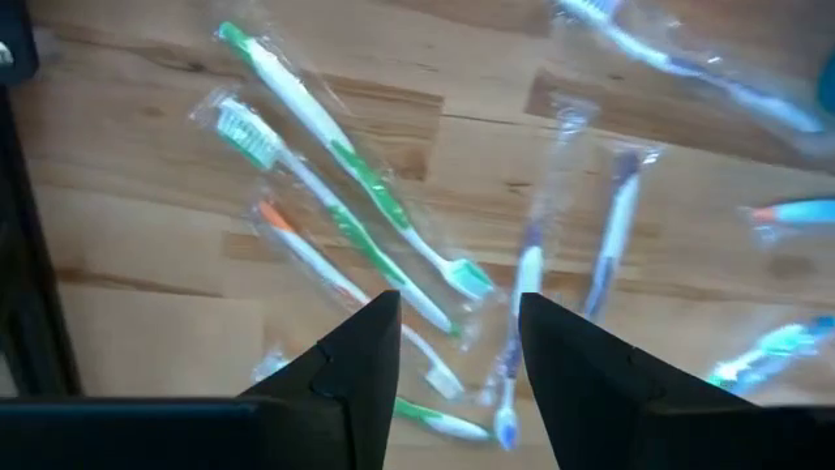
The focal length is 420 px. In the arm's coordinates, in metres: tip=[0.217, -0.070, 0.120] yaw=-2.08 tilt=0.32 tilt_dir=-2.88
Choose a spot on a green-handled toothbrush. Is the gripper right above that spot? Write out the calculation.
Green-handled toothbrush: pixel (372, 187)
Where the gripper would land: (390, 155)
Error right in the picture ≈ -0.010 m
Error up in the picture ≈ -0.016 m
Picture right, in the arm's axes = (cos(yaw), sin(yaw)) = (cos(-2.08), sin(-2.08)) = (-0.487, -0.873)
Picture up, in the arm's axes = (-sin(yaw), cos(yaw)) = (0.873, -0.487)
Move = error right * picture right + error up * picture up = -0.010 * (-0.487, -0.873) + (-0.016) * (0.873, -0.487) = (-0.009, 0.017) m
Target = tip + move = (0.217, -0.070) + (-0.009, 0.017) = (0.208, -0.053) m
Length of the move = sqrt((-0.009)^2 + 0.017^2) = 0.019 m
Lined up (within 0.02 m)? 0.019 < 0.02, so yes
